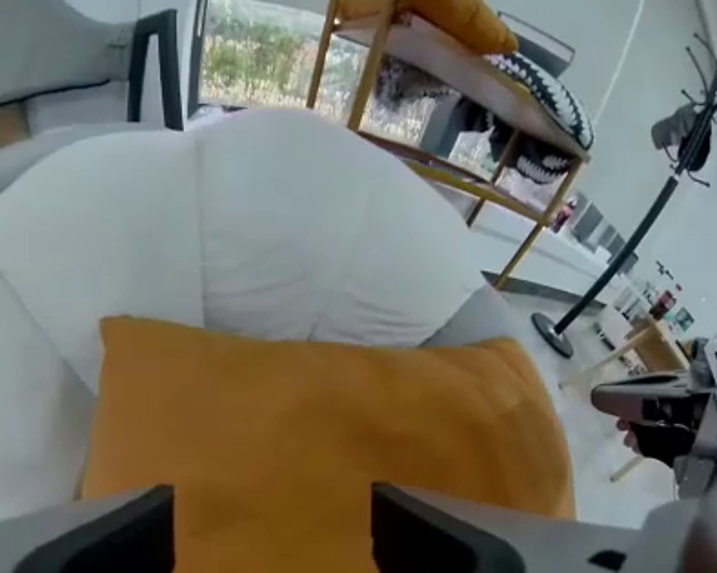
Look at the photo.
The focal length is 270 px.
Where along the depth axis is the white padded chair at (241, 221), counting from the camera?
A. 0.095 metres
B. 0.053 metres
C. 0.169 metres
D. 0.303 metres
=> D.
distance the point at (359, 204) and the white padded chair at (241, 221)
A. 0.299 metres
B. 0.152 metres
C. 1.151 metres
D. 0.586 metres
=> B.
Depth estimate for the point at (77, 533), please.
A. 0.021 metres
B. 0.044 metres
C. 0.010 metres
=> A.
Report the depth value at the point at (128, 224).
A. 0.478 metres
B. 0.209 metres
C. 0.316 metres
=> B.
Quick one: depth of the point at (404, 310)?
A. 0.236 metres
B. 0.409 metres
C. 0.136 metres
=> B.
